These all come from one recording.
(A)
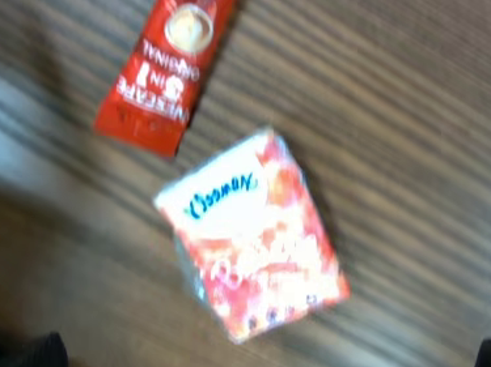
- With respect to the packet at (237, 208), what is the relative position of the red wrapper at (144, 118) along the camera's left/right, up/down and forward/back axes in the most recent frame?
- 3.9cm left, 3.7cm up, 1.3cm forward
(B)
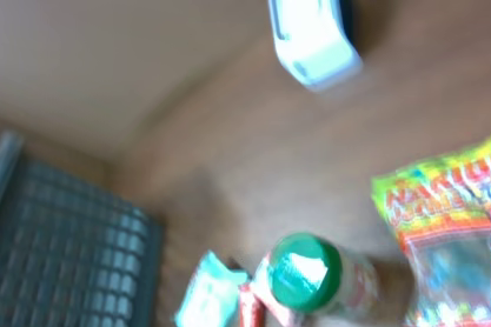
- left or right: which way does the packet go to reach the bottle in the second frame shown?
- Left
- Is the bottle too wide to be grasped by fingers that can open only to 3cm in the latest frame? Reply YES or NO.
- YES
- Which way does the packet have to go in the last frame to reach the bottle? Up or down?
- Down
